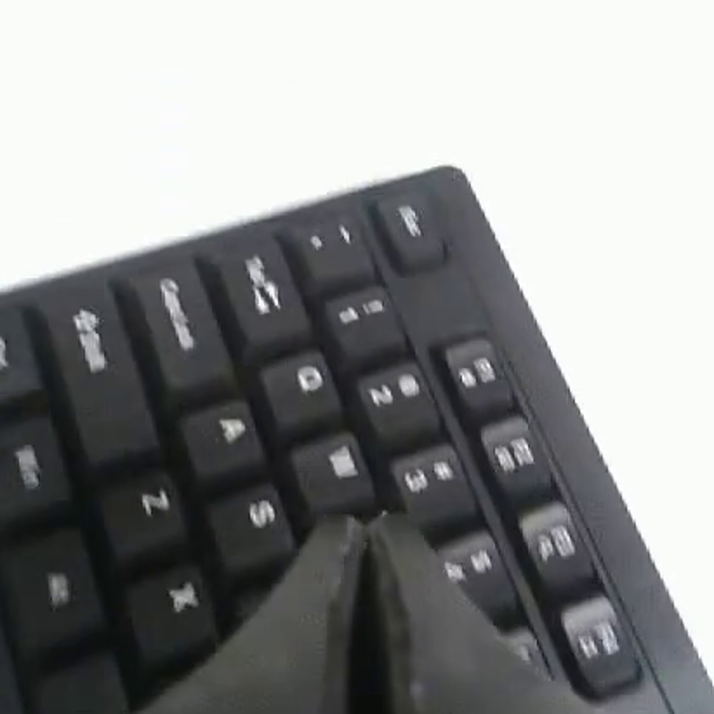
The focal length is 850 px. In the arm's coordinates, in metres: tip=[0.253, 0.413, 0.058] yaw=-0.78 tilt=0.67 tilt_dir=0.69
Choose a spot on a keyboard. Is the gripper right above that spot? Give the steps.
Keyboard: at (120, 438)
Spot straight below the gripper: (324, 634)
Offset right in the image ≈ -0.044 m
Offset up in the image ≈ 0.036 m
Image right, in the arm's axes = (cos(yaw), sin(yaw)) = (cos(-0.78), sin(-0.78)) = (0.711, -0.703)
Image up, in the arm's axes = (-sin(yaw), cos(yaw)) = (0.703, 0.711)
Move = offset right · image right + offset up · image up = -0.044 · (0.711, -0.703) + 0.036 · (0.703, 0.711) = (-0.006, 0.057) m
Goal = tip + move = (0.253, 0.413) + (-0.006, 0.057) = (0.247, 0.470) m
Distance to move = √((-0.006)² + 0.057²) = 0.057 m
Lined up (within 0.02 m)? 0.057 ≥ 0.02, so no
